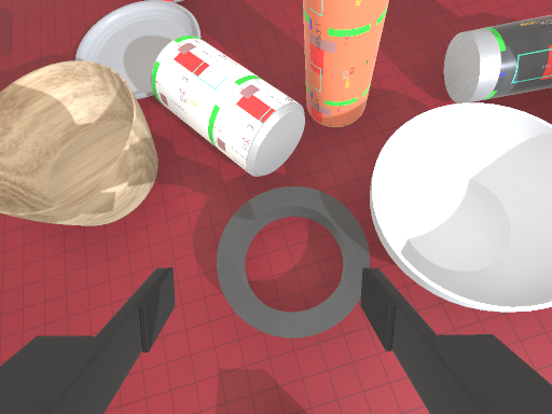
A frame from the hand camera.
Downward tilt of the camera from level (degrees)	68 deg
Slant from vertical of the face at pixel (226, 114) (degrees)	58 deg
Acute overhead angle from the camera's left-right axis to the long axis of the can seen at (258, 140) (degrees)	42 deg
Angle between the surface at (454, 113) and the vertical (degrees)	4 deg
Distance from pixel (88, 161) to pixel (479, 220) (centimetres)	33.5 centimeters
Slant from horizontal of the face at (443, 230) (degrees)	0 deg
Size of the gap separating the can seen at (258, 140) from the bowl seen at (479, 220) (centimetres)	6.7 centimeters
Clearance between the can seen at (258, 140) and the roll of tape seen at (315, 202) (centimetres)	1.6 centimeters
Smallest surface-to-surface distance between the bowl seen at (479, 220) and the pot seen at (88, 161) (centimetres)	16.7 centimeters
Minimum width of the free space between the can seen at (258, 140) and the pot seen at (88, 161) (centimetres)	1.8 centimeters
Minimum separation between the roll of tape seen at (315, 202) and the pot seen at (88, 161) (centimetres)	8.0 centimeters
